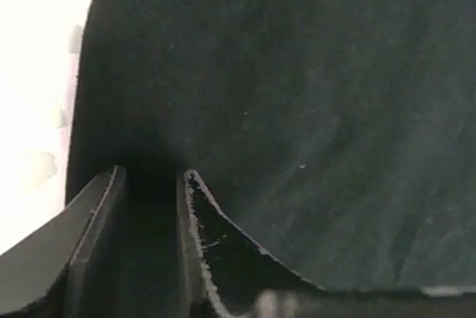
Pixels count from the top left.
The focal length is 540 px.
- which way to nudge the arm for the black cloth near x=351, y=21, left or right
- Right.
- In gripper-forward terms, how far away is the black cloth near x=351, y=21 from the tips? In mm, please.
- 31 mm.
